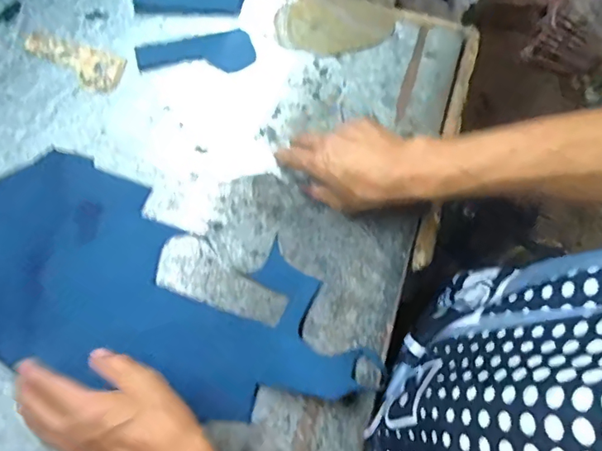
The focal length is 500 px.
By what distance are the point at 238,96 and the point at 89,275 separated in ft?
0.848

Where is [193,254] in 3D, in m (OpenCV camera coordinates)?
(-0.110, 0.030, 0.506)

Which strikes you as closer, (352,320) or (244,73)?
(352,320)

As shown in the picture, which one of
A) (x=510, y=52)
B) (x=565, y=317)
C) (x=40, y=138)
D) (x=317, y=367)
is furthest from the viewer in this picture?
(x=510, y=52)

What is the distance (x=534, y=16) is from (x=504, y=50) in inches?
8.28

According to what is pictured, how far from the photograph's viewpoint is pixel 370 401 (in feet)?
1.500

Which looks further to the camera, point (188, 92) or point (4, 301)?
point (188, 92)

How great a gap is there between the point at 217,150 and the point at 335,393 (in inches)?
11.35

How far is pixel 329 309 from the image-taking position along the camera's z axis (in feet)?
1.598

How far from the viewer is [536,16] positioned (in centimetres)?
183.1

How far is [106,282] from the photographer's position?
0.503 meters

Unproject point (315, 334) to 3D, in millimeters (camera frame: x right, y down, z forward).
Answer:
(14, 105, 477)

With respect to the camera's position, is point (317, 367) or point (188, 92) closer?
point (317, 367)

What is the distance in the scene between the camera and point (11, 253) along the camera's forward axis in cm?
50.6

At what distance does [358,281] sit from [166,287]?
0.191 metres

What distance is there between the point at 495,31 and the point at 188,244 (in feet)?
5.518

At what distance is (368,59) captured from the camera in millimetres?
595

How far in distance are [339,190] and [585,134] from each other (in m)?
0.203

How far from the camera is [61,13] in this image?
2.045ft

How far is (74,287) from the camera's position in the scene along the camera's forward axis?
0.499 meters

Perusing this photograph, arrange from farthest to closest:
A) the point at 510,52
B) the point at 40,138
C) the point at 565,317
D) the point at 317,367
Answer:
the point at 510,52 → the point at 40,138 → the point at 317,367 → the point at 565,317

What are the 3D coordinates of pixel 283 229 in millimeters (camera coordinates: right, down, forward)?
(-19, 4, 520)

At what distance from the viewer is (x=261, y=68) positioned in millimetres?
600
